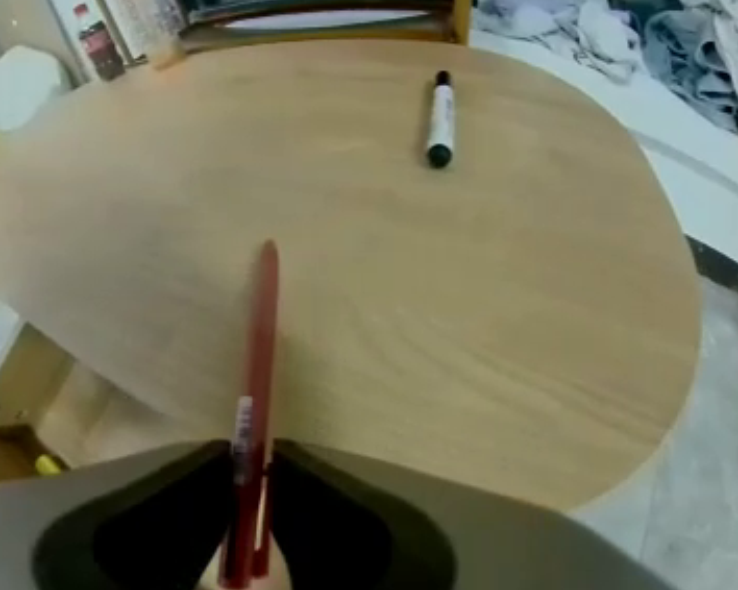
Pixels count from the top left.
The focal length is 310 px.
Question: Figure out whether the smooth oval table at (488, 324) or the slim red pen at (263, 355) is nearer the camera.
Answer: the slim red pen

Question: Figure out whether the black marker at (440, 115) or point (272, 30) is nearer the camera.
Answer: the black marker at (440, 115)

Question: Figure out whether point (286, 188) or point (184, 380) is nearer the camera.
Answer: point (184, 380)

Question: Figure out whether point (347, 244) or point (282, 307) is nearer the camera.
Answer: point (282, 307)

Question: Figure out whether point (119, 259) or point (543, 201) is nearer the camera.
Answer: point (119, 259)

